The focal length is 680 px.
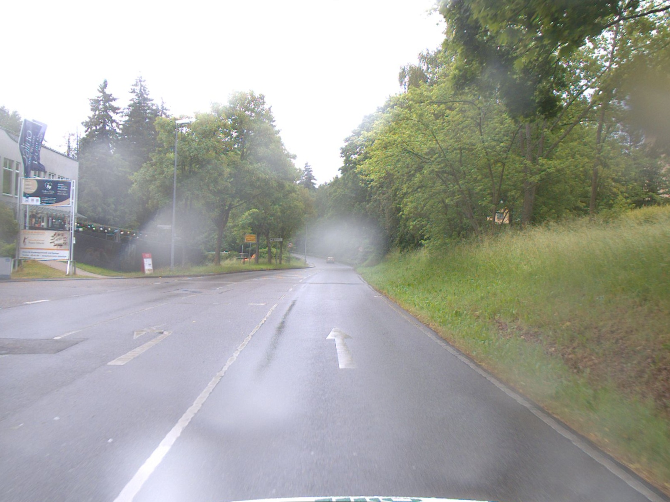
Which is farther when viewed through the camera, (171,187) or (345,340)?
(171,187)

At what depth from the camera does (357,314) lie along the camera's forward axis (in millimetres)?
16141

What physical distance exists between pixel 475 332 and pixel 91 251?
1398 inches

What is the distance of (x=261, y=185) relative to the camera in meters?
50.0

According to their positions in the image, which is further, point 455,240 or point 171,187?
point 171,187

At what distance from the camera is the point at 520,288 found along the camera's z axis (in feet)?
58.8

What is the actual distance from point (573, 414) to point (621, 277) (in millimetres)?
8717

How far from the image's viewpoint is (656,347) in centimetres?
999

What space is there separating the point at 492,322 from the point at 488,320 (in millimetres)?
386

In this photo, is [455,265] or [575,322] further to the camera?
[455,265]

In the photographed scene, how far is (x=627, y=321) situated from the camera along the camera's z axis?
1178cm

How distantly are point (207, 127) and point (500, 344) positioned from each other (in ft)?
111

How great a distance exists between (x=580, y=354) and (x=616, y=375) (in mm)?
1483

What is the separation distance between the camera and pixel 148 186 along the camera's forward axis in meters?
41.8

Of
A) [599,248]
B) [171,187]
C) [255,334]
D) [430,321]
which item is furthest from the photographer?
[171,187]

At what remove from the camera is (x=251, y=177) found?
4905cm

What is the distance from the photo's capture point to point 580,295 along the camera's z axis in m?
14.4

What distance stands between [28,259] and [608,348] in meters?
32.8

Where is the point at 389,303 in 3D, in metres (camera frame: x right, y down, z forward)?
(1.58, 1.45, 19.60)

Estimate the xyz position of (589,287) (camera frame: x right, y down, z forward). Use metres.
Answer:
(5.47, 0.75, 14.53)

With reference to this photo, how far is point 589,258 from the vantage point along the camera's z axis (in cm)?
1491

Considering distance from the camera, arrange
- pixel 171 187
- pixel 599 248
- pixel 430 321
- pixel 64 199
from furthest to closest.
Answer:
pixel 171 187, pixel 64 199, pixel 599 248, pixel 430 321

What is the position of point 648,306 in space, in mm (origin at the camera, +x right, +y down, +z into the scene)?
(5484, 918, 11827)
